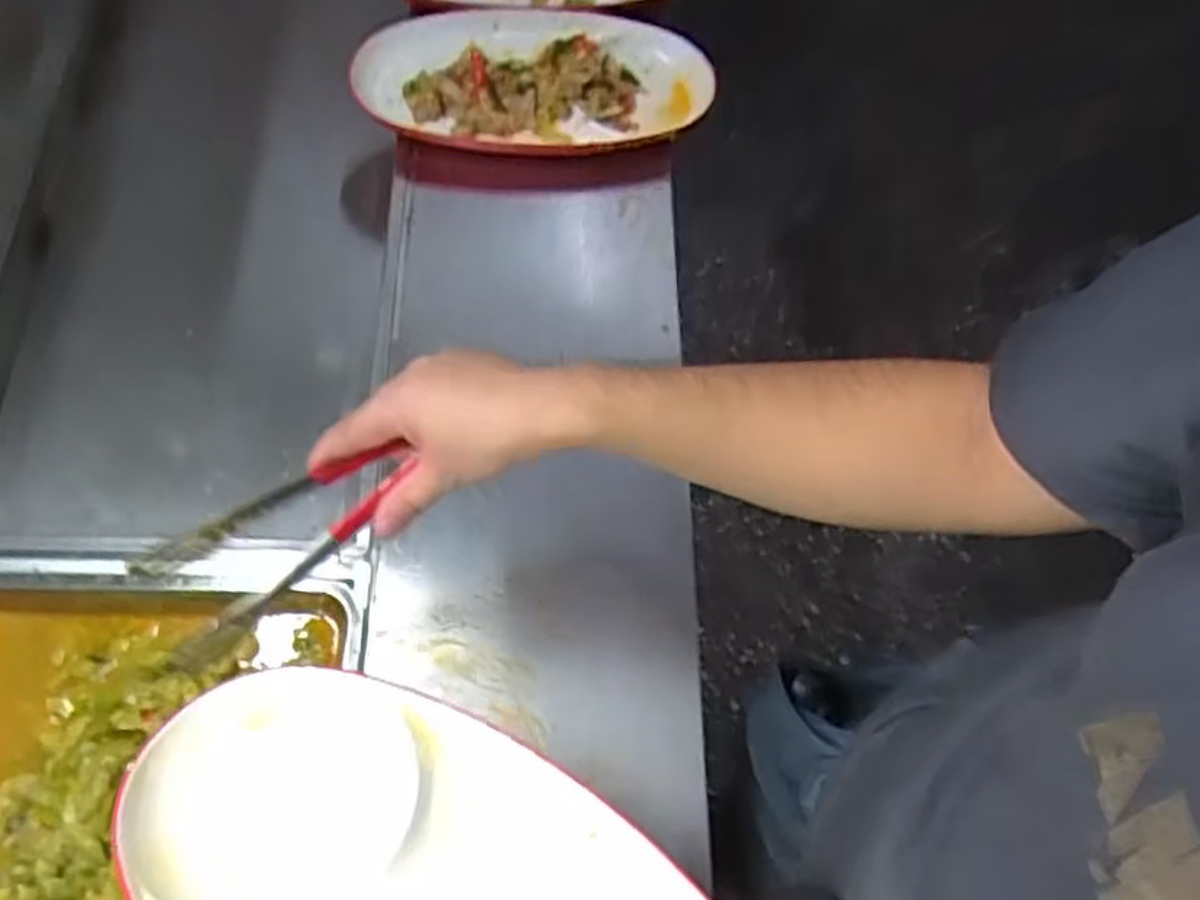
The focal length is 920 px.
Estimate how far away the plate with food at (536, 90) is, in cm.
88.0
